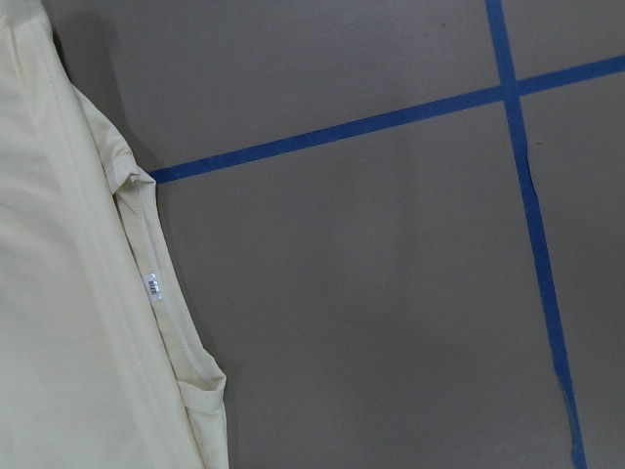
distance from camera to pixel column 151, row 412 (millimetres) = 336
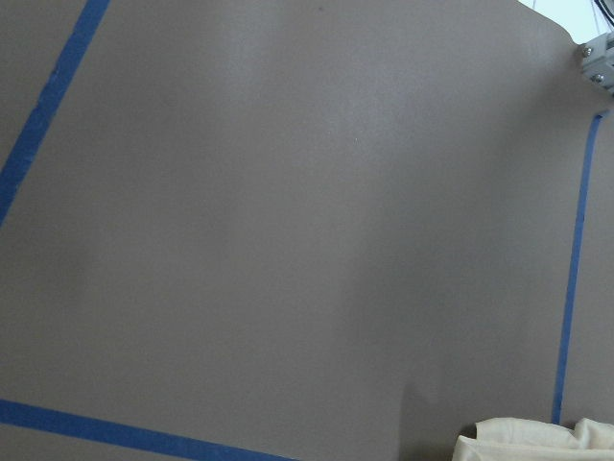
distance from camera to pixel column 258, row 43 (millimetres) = 281
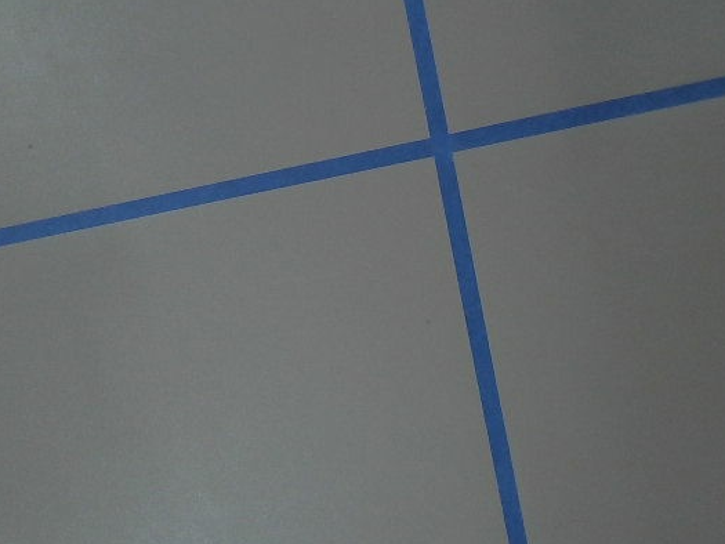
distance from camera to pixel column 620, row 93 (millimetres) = 330
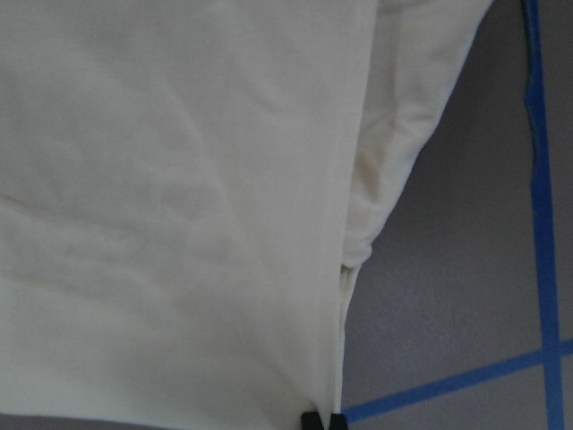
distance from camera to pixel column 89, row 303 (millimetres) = 182
